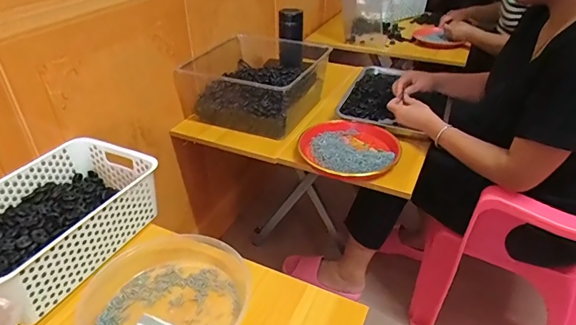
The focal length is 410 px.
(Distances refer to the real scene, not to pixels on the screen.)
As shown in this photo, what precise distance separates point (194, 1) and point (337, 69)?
0.535m

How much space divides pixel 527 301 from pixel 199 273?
973 millimetres

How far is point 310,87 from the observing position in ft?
3.548

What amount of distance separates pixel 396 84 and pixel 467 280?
612 mm

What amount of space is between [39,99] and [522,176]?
2.894ft

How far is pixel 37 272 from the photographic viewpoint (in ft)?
1.767

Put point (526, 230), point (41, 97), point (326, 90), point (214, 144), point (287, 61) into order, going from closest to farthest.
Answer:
point (41, 97), point (526, 230), point (214, 144), point (287, 61), point (326, 90)

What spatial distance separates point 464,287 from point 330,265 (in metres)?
0.397

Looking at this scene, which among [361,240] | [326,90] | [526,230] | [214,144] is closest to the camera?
[526,230]

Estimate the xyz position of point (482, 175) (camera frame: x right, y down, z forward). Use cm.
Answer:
(39.0, 2.5, 81.8)

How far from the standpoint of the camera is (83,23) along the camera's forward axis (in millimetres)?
730

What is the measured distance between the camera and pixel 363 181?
833 mm

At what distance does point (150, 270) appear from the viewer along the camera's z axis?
0.645m

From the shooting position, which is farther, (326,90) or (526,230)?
(326,90)

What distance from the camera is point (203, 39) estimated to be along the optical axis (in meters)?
1.072

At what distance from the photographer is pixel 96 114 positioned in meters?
0.809

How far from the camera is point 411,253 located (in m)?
1.297

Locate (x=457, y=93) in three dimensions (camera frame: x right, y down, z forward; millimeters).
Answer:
(448, -183, 1081)

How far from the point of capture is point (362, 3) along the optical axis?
6.138 feet

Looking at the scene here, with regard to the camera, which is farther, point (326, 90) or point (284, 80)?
point (326, 90)

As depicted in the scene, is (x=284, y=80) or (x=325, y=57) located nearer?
(x=284, y=80)

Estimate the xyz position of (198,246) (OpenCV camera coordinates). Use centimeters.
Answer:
(-15.0, 14.0, 68.1)

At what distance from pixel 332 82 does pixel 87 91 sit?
819mm
